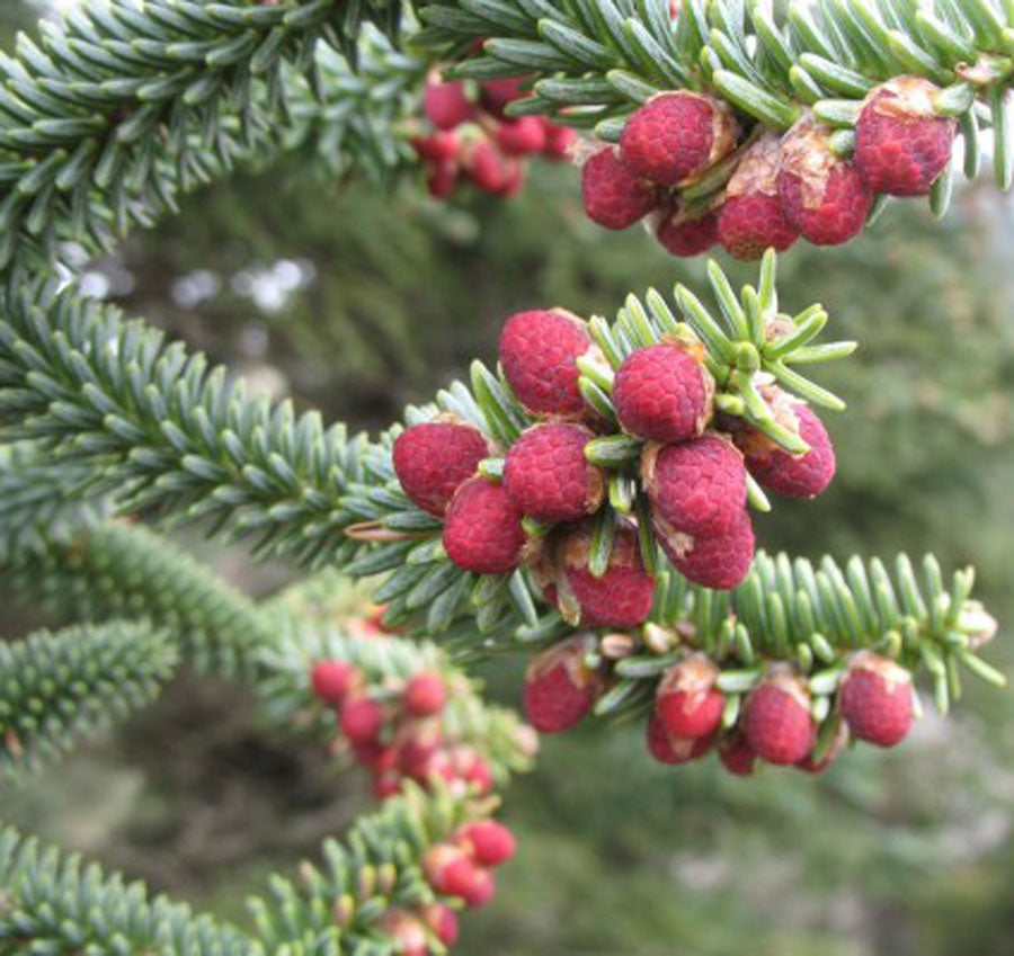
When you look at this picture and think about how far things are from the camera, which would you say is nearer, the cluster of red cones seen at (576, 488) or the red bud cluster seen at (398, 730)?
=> The cluster of red cones
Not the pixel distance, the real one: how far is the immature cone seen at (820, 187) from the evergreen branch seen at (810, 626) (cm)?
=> 6.6 cm
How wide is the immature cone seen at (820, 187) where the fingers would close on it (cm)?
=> 0.8 cm
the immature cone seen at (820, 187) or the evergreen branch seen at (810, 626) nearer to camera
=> The immature cone
